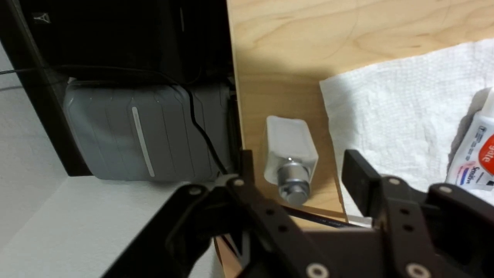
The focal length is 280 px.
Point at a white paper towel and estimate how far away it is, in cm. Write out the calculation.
Position in the image: (393, 104)
Opposite edges: (331, 139), (475, 111)
Size in pixels = √((475 − 331)² + (139 − 111)²) = 147 px
True size ≈ 10.6 cm
Distance = focal length × true size ÷ size in pixels = 280 × 10.6 ÷ 147 = 20.2 cm
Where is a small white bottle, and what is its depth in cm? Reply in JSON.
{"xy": [291, 139], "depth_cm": 18.9}
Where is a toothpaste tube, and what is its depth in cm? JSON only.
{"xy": [476, 154], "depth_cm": 21.7}
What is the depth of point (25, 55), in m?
0.910
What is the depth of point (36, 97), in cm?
96.8
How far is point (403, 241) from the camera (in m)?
0.081
